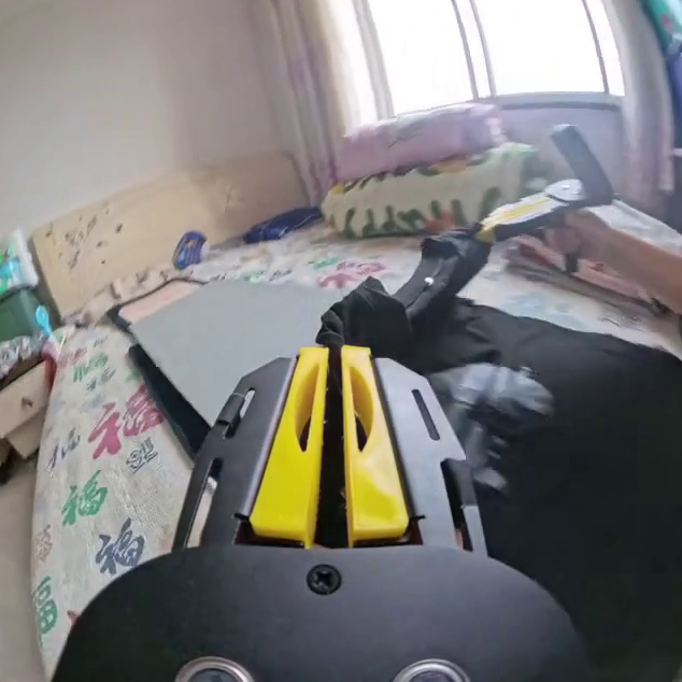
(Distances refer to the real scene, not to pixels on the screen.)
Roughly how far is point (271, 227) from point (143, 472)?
2060 mm

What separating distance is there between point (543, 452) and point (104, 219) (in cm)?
259.6

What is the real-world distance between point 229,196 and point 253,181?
11.00 inches

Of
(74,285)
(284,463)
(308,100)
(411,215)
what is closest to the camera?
(284,463)

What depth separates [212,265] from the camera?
6.006 ft

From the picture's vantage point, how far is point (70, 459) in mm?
494

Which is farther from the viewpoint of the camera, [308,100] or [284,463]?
[308,100]

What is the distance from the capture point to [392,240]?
4.660ft

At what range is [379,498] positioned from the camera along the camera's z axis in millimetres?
66

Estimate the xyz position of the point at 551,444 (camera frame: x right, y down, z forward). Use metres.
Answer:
(0.265, 0.129, 0.314)

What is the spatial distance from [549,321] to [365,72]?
243.6 centimetres

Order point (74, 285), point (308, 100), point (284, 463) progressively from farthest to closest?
point (308, 100) > point (74, 285) > point (284, 463)

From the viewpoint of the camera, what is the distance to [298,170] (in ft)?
8.648

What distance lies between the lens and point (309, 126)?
2.122 metres

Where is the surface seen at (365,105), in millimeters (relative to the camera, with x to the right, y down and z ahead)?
(197, -1801, 1915)

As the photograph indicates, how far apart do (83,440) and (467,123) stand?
173.3 centimetres

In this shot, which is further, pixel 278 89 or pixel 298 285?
pixel 278 89

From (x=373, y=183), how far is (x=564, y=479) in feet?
5.047

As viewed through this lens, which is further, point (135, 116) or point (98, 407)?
point (135, 116)

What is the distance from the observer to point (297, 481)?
0.070 m

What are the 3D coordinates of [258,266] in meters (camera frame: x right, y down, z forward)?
(-0.422, -0.385, 1.494)

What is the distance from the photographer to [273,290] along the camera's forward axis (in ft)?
3.481

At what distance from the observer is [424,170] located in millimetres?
1241
